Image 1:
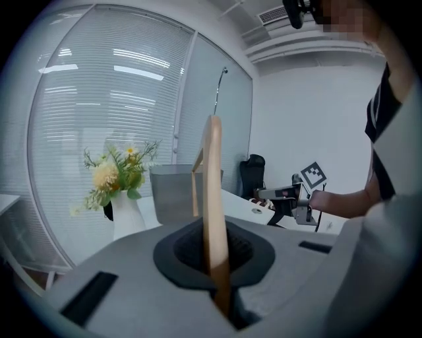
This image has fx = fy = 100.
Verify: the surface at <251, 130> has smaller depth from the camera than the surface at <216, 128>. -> no
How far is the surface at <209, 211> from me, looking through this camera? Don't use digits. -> eight centimetres
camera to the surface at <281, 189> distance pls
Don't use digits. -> twenty-three centimetres
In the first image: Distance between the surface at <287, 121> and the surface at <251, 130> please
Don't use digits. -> fifty-five centimetres
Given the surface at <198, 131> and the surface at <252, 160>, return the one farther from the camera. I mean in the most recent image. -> the surface at <252, 160>
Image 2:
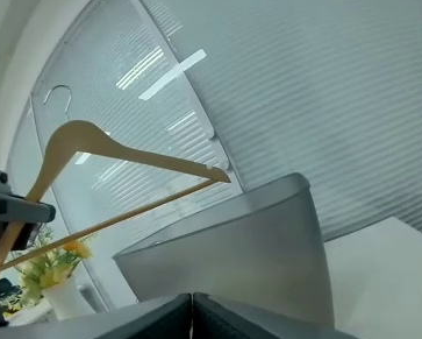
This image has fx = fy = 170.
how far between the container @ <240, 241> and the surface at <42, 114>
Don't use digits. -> one hundred fifty-seven centimetres
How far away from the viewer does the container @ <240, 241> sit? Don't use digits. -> seventeen centimetres
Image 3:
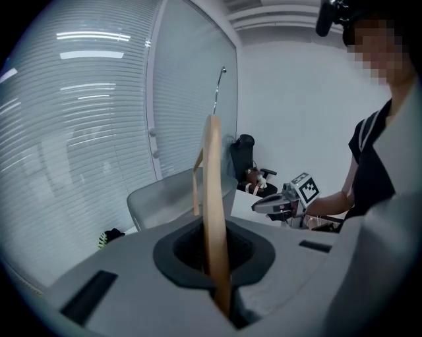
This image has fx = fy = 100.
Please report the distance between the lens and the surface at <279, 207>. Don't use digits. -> twenty-three centimetres
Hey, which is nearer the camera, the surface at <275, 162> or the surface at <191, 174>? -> the surface at <191, 174>
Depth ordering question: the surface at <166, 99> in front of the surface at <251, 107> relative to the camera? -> yes
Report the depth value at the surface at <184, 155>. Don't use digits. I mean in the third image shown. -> sixty-two centimetres
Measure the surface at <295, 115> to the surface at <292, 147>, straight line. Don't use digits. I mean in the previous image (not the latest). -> nine centimetres
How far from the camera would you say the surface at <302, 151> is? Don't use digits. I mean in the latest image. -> one hundred seven centimetres
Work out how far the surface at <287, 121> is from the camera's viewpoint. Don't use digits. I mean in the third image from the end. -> one hundred twelve centimetres
